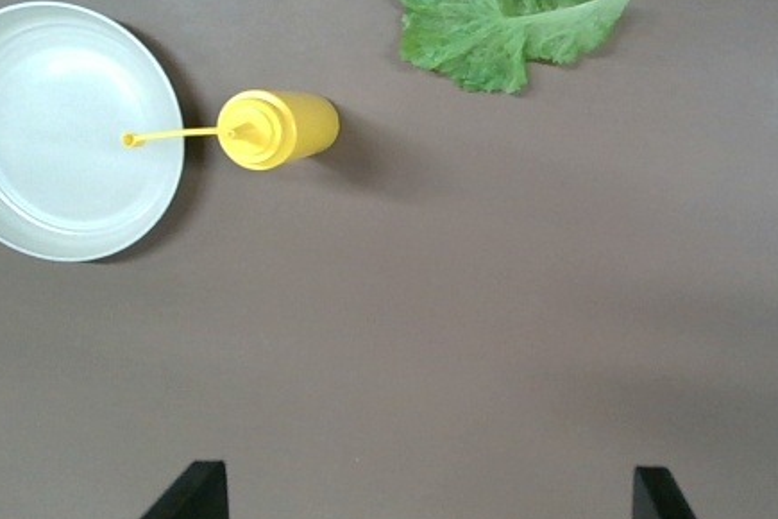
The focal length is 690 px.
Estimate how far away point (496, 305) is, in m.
0.575
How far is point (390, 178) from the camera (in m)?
0.559
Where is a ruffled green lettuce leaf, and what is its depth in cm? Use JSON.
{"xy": [496, 11], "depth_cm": 51.5}
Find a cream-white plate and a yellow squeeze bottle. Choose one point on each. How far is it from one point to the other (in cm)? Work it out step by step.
Cream-white plate: pixel (50, 129), depth: about 54.8 cm
Yellow squeeze bottle: pixel (276, 129), depth: about 40.7 cm
Difference in the image plane: about 22.4 cm
Depth difference = 54.8 - 40.7 = 14.1 cm
Total distance = sqrt(difference in the image plane^2 + depth difference^2) = sqrt(22.4^2 + 14.1^2) = 26.5 cm
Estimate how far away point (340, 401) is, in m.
0.591
